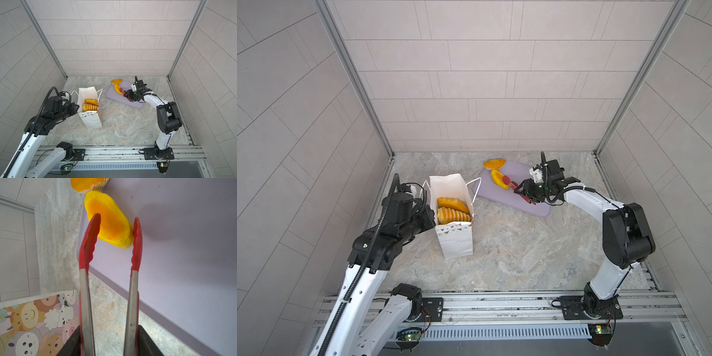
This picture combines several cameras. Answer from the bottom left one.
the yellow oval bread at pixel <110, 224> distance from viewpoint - 163 millimetres
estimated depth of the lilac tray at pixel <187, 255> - 143 millimetres
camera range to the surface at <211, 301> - 130 millimetres
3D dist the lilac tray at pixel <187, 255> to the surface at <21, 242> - 770 millimetres
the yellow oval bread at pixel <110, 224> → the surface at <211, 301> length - 166 millimetres
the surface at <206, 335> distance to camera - 132 millimetres
